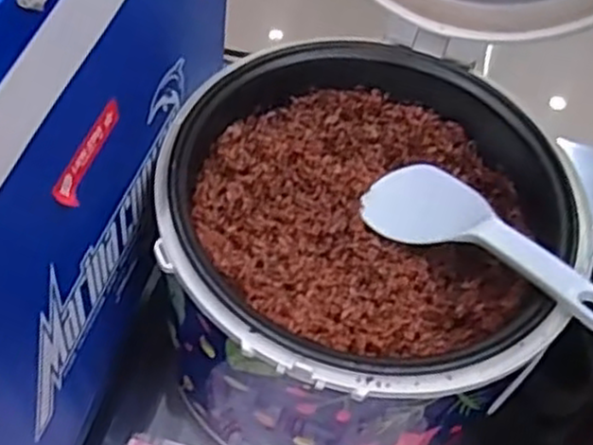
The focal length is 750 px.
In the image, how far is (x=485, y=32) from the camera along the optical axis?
498mm

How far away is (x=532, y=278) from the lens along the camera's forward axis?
16.59 inches

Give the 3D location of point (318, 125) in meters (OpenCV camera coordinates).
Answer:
(0.015, -0.068, 0.528)

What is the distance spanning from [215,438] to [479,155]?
270 mm

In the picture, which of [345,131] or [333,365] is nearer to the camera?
[333,365]

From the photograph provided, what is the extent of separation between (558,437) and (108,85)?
377mm

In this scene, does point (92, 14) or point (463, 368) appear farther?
point (463, 368)

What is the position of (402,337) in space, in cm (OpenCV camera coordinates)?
(6.0, 6.5, 43.0)

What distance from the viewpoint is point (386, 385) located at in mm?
379

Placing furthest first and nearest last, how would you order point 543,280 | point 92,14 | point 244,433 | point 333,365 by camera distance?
point 244,433 > point 543,280 > point 333,365 > point 92,14

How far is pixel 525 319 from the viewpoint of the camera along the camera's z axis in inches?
15.89

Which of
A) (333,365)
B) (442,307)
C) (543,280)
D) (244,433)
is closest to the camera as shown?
(333,365)

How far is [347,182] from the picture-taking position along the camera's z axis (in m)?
0.513

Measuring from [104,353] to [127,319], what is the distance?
35mm

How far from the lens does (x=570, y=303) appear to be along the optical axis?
0.402 m

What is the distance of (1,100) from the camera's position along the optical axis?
0.256 m

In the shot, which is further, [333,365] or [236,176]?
[236,176]

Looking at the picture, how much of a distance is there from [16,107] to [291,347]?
0.603ft

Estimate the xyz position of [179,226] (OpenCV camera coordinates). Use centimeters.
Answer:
(-6.5, 0.2, 41.3)

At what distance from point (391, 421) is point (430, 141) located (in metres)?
0.208

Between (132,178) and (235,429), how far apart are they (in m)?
0.202

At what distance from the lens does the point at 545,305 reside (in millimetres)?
410

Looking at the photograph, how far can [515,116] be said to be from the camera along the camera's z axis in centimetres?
48.5
